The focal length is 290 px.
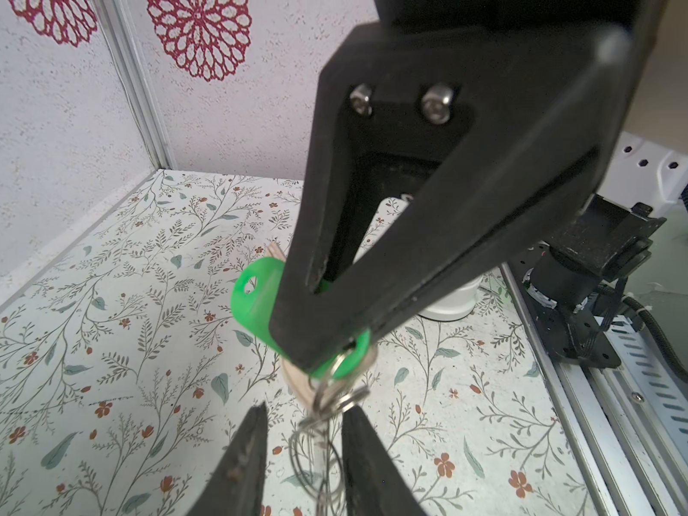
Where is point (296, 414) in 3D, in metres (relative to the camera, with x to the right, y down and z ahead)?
(-0.052, 0.154, 0.300)

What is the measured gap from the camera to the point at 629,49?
5.2cm

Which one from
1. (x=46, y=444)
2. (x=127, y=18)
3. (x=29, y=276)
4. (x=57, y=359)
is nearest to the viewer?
(x=46, y=444)

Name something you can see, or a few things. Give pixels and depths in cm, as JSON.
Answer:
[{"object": "pale tag", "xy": [295, 379], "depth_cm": 7.0}, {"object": "green tag", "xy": [256, 290], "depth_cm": 8.6}]

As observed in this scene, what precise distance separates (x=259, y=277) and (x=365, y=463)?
5.4 cm

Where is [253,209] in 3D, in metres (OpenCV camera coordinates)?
(-0.183, -0.090, 0.552)

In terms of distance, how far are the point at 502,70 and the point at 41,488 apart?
41.8 centimetres

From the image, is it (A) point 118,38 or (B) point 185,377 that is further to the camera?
(A) point 118,38

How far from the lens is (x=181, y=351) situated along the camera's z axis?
334mm

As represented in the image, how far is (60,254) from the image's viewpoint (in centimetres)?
42.7

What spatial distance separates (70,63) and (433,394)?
0.753m

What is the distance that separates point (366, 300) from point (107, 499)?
33.3cm

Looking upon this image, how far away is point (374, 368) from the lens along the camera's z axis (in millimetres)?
345

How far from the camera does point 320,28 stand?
52.6cm

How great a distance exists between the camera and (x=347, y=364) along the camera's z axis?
0.068 m

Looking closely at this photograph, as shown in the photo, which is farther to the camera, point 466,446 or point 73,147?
point 73,147

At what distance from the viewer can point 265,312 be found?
81mm

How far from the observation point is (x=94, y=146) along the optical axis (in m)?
0.510
